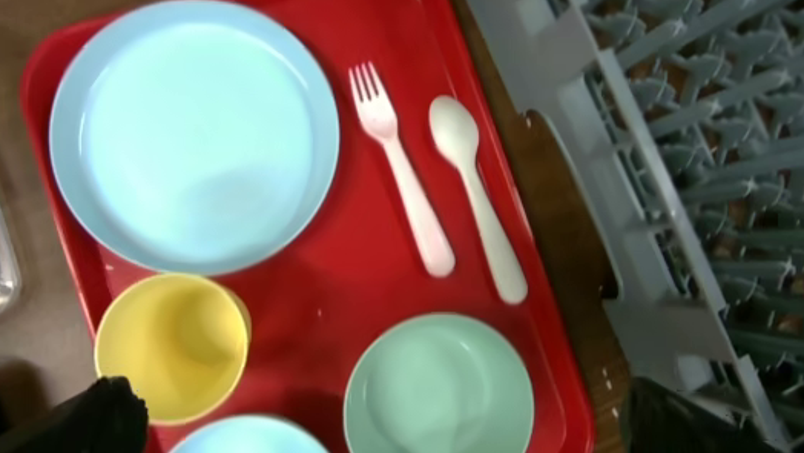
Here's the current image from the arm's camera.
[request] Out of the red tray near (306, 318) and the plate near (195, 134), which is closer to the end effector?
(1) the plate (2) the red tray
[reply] (2)
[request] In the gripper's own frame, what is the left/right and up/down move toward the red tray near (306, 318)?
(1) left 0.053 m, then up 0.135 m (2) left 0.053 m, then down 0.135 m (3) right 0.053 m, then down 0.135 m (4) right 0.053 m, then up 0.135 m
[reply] (2)
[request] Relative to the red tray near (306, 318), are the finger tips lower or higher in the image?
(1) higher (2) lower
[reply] (2)
